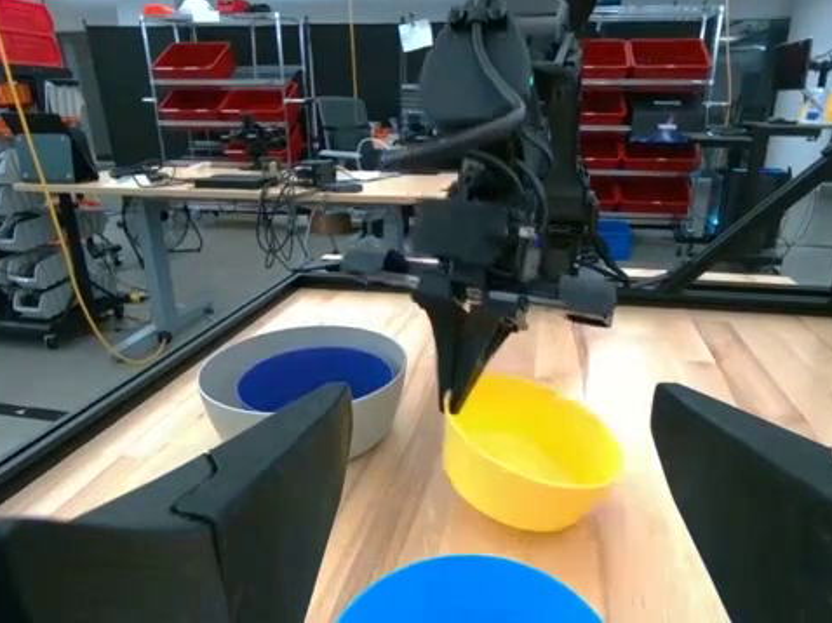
Is a small rightward camera yaw a good way to centre the dark blue bowl at pixel (286, 376)? No.
Which half of the frame is the worse place to drop a tool that must not touch the part of the grey bowl at pixel (228, 364), left or right? Left.
